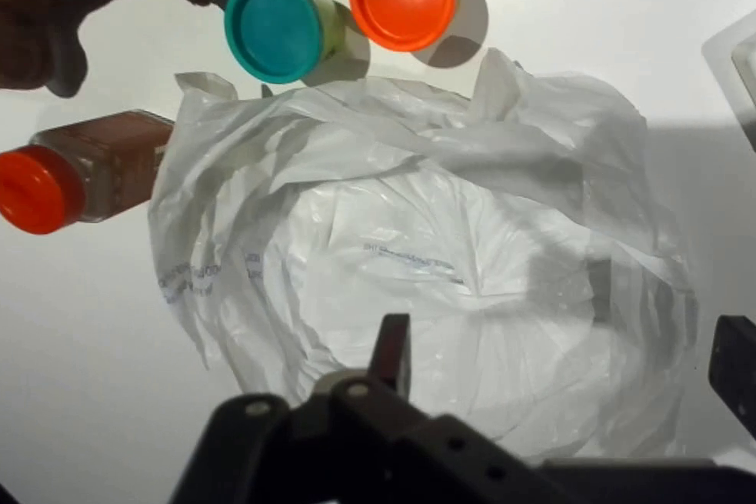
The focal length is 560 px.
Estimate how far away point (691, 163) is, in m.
0.32
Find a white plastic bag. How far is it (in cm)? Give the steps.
Position in the image: (371, 197)
Edges: (158, 175), (691, 293)
Size in pixels = sqrt((691 - 158)^2 + (293 - 175)^2) = 546 px
True size ≈ 31.5 cm
Depth = focal length * true size / size in pixels = 560 * 31.5 / 546 = 32.3 cm
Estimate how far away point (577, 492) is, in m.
0.09
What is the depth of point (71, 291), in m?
0.45
